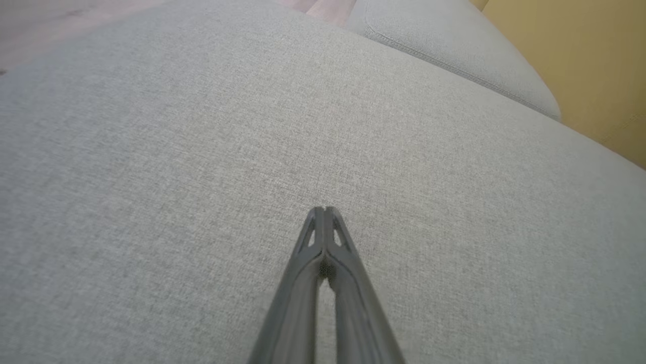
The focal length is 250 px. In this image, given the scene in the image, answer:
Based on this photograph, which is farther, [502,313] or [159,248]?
[502,313]

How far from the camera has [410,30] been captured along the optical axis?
51.8 cm

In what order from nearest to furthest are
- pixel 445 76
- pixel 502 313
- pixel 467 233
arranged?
pixel 502 313
pixel 467 233
pixel 445 76

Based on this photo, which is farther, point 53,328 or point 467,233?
point 467,233

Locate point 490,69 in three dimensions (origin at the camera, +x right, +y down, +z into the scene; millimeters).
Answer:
(370, -270, 532)

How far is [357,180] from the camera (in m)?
0.163

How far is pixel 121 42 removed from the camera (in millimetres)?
196

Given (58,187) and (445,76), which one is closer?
(58,187)

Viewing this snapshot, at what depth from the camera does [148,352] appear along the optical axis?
0.096 meters

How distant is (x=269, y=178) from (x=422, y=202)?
0.102m

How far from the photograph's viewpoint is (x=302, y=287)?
67mm

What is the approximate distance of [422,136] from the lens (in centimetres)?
20.9

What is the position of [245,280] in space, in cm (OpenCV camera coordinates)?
(-3.7, 4.2, 11.7)

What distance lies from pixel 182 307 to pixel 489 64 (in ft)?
2.287

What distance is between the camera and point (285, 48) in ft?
0.804

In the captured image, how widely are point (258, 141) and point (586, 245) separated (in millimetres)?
266

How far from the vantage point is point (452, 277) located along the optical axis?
143mm

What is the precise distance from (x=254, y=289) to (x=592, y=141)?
20.41 inches

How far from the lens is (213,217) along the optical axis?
0.128 m

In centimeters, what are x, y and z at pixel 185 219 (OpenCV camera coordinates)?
(-6.9, 1.4, 12.4)

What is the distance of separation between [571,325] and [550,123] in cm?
30.6

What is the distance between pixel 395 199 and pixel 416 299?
0.061m

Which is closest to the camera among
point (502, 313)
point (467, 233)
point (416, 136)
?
point (502, 313)
